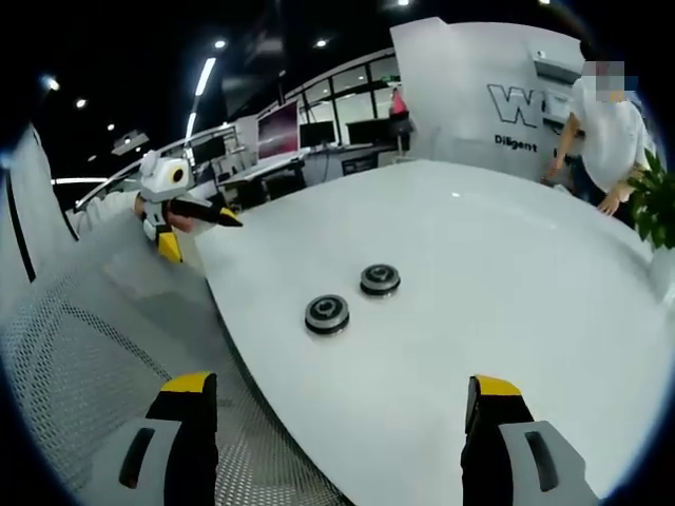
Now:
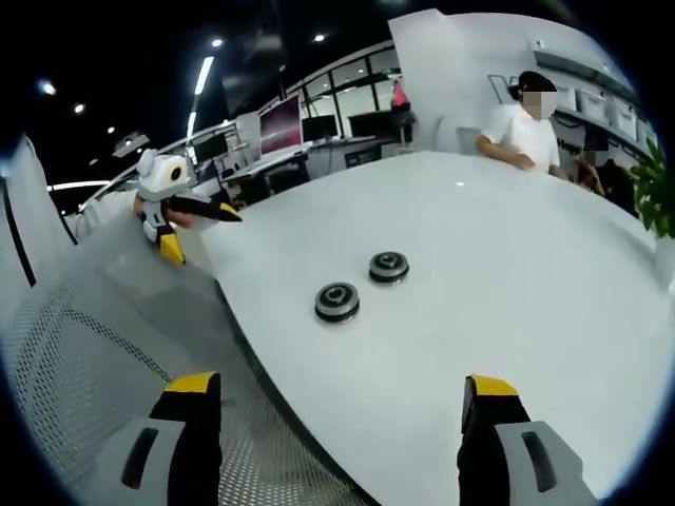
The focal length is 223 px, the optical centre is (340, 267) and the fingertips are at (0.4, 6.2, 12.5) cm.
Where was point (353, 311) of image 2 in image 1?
[342, 324]
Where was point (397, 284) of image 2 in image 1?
[388, 297]
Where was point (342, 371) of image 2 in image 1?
[331, 383]
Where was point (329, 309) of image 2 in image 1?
[319, 322]
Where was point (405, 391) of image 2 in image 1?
[395, 402]
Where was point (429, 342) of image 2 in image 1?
[419, 355]
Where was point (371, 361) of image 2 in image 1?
[360, 374]
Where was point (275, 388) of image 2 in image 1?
[263, 398]
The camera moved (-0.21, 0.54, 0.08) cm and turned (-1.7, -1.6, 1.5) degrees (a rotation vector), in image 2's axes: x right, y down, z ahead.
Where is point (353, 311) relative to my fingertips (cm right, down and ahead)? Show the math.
Match in image 1: (342, 324)
Lens distortion: small
Without the rotation = (342, 324) rotated by (1.7, 1.6, -1.5) degrees = (350, 317)
Disparity in y = 317 − 311 = 6 px, too small to triangulate
Depth by eye ≈ 20.2 cm
Right of the camera = (x − centre x) × depth ÷ focal length = (353 − 340) × 20.2 ÷ 223 = 1.2 cm
Down from the camera = (y − centre y) × depth ÷ focal length = (311 − 267) × 20.2 ÷ 223 = 4.0 cm
From the fingertips = (right, down, depth) − fingertips = (1.2, 4.0, 20.2) − (0.4, 6.2, 12.5) = (0.8, -2.2, 7.7) cm
Would closing now pinch that exact spot? no
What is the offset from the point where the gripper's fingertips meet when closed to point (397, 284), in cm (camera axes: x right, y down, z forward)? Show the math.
Match in image 1: (388, 297)
Lens distortion: small
Without the rotation = (388, 297) rotated by (1.7, 1.6, -1.5) degrees = (395, 289)
Disparity in y = 289 − 284 = 5 px, too small to triangulate
Depth by eye ≈ 23.5 cm
Right of the camera = (x − centre x) × depth ÷ focal length = (397 − 340) × 23.5 ÷ 223 = 6.0 cm
Down from the camera = (y − centre y) × depth ÷ focal length = (284 − 267) × 23.5 ÷ 223 = 1.8 cm
From the fingertips = (right, down, depth) − fingertips = (6.0, 1.8, 23.5) − (0.4, 6.2, 12.5) = (5.6, -4.4, 11.0) cm
Would closing now pinch that exact spot? no
